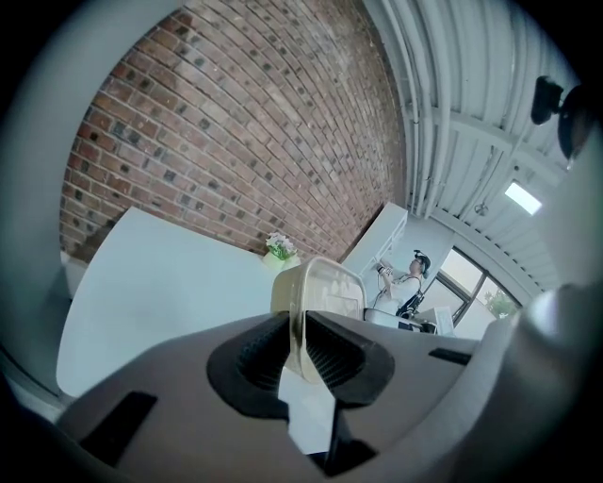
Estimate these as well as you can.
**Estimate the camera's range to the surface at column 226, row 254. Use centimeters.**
approximately 62.0 centimeters

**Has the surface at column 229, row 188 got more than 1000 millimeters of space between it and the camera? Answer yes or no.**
no

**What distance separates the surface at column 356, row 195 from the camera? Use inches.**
approximately 46.8 inches

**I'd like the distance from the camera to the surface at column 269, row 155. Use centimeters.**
approximately 59.9 centimeters

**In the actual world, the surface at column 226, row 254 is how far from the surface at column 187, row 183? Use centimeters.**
approximately 35.1 centimeters

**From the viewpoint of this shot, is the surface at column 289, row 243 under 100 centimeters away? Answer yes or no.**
yes

